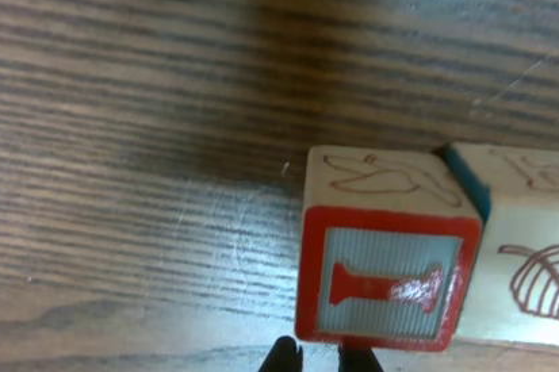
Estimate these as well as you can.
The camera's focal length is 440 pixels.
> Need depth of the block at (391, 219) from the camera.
2.8 in
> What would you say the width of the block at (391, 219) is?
1.1 in
